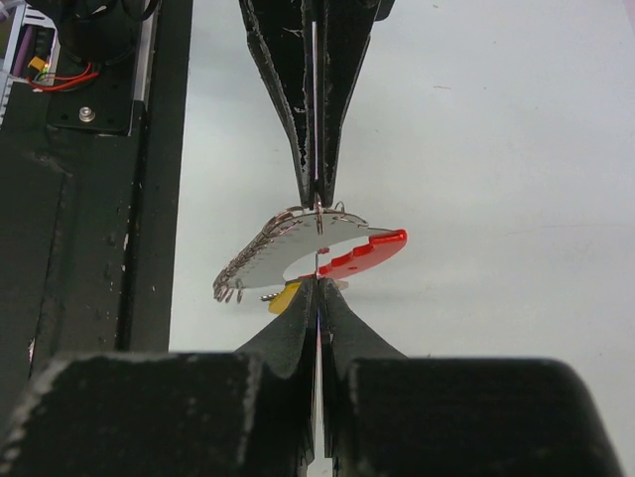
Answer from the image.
[request] Estimate the distance that separates point (213,209) and point (618,157). Use centimeters. Roughly is fine. Digits only.
[reply] 57
[request] So how far away from us is point (213,209) in this picture? Use centimeters. Roughly is fine. Digits only.
[reply] 38
[request] Determine the distance from point (165,138) to point (581,256). Use centimeters. Roughly is fine. Digits only.
[reply] 51
[request] So is point (165,138) further from the camera than 90 centimetres, would you say? Answer yes or no.
[reply] No
[request] how far away is point (605,181) from the camera in this shot
Use centimeters. Roughly is fine. Digits only.
[reply] 53
[request] depth of point (581,256)
Use centimeters. Roughly is fine. Digits only.
[reply] 48
